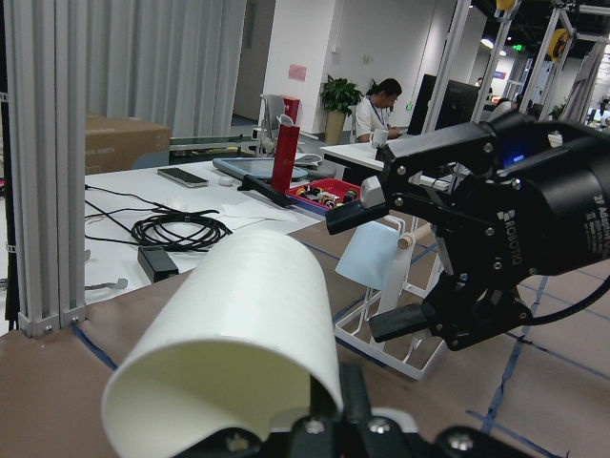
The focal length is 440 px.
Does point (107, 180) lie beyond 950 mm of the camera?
yes
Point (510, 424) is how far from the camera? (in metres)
0.52 m
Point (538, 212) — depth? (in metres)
0.24 m
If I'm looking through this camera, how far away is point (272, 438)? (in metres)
0.12 m
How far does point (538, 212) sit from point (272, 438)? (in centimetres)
19 cm
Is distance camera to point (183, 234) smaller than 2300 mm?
yes
